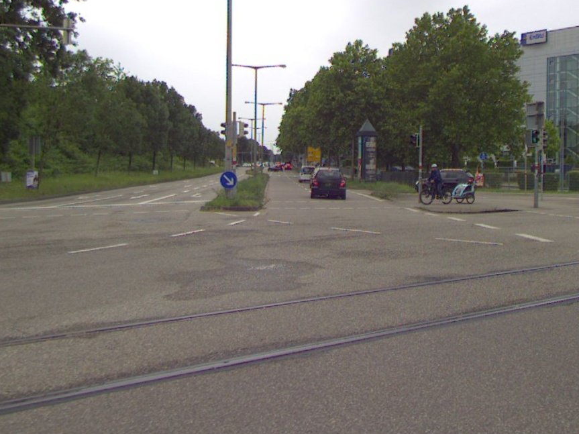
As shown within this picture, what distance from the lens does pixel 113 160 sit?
78.2 meters

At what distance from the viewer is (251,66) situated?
5706cm

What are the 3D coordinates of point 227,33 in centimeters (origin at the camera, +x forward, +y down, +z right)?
(2189, -595, -212)

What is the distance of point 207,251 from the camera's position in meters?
10.1

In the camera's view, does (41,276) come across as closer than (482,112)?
Yes

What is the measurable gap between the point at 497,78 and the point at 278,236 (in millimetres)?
49209

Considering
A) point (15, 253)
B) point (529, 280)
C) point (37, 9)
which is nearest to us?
point (529, 280)

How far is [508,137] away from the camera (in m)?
58.7

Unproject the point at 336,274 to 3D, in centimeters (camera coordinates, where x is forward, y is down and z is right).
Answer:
(832, 68, 58)

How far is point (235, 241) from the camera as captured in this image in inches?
453

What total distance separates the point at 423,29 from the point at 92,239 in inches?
2142

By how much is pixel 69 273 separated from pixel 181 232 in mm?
4491

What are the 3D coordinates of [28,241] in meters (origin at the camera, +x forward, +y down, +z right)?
(11.54, 0.40, -4.58)

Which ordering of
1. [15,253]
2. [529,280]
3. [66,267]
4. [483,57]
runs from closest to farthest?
[529,280] → [66,267] → [15,253] → [483,57]

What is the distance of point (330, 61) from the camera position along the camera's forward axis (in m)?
59.4

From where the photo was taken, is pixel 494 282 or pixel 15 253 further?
pixel 15 253

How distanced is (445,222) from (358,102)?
44.7 metres

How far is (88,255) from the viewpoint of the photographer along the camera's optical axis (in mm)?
9771

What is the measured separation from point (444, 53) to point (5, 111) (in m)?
39.5

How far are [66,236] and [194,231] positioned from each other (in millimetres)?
2465

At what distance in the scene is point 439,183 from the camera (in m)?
30.2

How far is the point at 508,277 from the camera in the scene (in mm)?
8197

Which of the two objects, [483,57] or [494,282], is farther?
[483,57]
